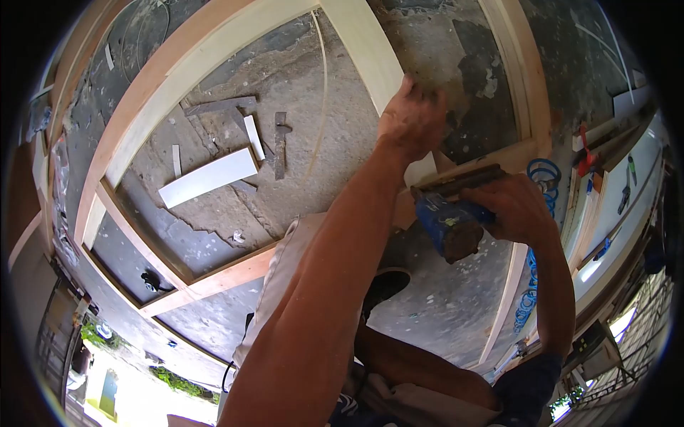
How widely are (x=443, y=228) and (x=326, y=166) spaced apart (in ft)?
0.752

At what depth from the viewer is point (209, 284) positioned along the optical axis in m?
0.498

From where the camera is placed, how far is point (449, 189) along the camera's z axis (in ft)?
1.058

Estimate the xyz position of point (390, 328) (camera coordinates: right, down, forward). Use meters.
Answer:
(0.172, 0.375, 0.729)

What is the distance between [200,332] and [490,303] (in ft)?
4.077

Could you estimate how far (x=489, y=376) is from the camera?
1821 millimetres

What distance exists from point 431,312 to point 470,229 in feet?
1.855

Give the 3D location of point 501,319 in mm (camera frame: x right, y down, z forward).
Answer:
(769, 455, 799)

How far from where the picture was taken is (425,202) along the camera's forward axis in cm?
28.8

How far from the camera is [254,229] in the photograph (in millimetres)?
450

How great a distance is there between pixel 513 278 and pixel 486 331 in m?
0.521

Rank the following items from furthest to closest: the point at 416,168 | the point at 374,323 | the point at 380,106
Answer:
1. the point at 374,323
2. the point at 416,168
3. the point at 380,106

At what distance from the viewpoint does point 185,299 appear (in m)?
0.529

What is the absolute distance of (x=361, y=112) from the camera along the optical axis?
0.323 m

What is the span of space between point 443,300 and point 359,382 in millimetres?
466

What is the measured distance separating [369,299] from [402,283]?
0.096 m

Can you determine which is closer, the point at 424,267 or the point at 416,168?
the point at 416,168

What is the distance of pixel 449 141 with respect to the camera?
1.169ft

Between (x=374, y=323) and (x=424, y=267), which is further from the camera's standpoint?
(x=374, y=323)

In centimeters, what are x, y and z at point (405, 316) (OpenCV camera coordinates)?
(20.9, 30.7, 68.3)

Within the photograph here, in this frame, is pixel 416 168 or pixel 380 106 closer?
pixel 380 106

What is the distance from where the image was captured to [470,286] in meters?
0.619

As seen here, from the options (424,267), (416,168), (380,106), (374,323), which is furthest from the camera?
(374,323)
